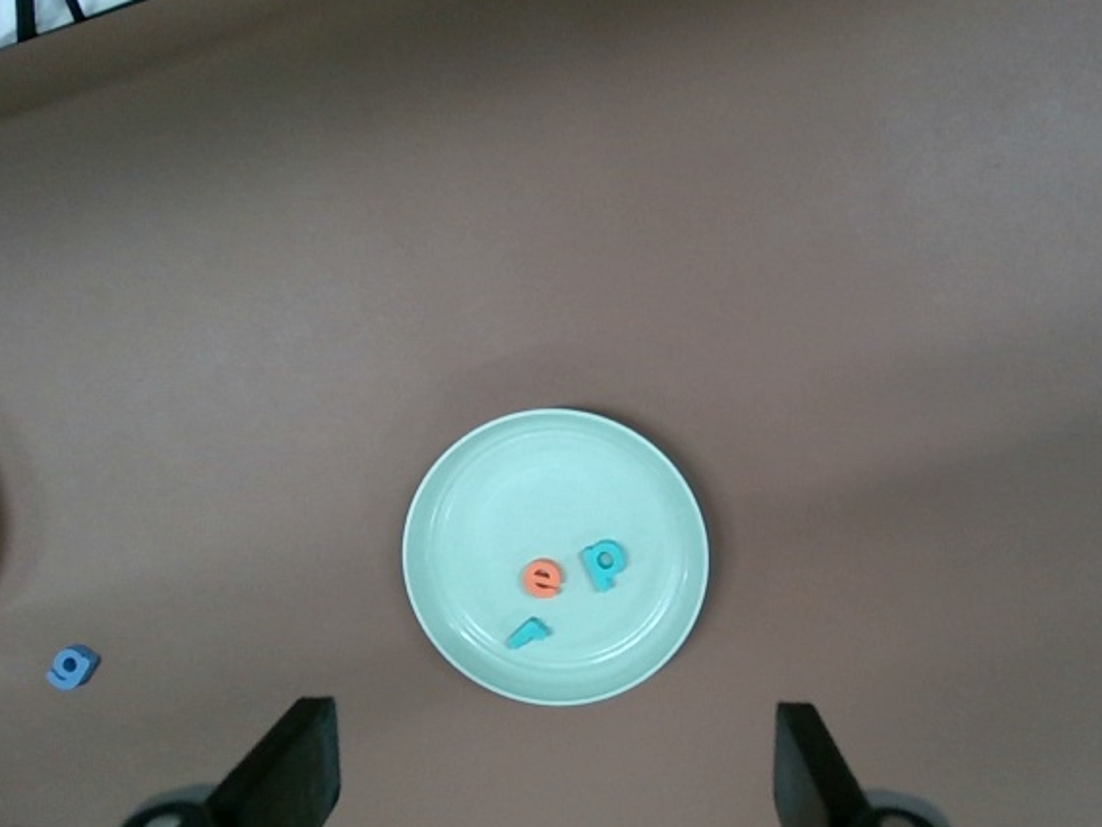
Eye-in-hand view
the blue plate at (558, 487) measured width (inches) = 8
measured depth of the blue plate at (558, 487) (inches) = 20
